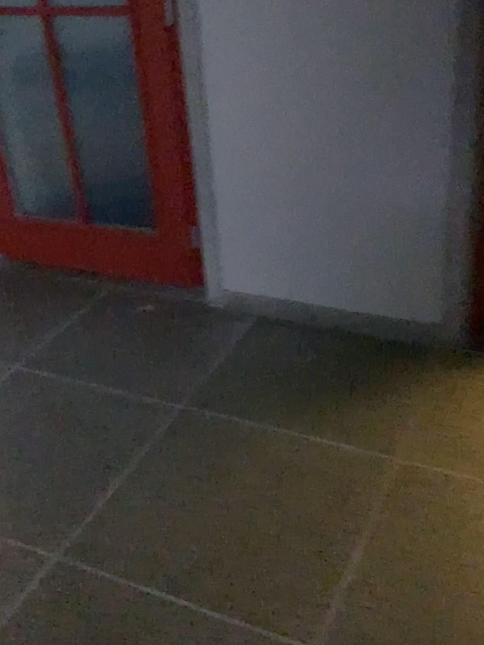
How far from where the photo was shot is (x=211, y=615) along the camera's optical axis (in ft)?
6.44

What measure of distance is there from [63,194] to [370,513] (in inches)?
93.4

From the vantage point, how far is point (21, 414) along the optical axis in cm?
269

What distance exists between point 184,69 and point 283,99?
0.37 m

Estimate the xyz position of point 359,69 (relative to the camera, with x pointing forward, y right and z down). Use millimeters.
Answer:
(2505, 368, -794)

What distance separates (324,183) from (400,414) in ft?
2.68

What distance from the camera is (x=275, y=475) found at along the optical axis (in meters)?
2.37

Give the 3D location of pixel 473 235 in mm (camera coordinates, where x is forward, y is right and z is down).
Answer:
(2718, 774, -290)

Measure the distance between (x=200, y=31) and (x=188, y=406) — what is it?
126 centimetres

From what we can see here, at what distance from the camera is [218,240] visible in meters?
3.07

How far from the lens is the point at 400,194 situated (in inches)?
105

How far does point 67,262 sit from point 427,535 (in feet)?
6.76

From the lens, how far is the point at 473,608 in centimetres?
193

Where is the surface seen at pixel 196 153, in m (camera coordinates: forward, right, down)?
(2.90, -0.17, -0.61)

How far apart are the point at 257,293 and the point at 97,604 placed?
1.41 m

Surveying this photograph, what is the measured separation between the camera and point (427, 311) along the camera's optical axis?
2.86 metres

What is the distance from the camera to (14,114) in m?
3.93

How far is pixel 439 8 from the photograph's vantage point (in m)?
2.31
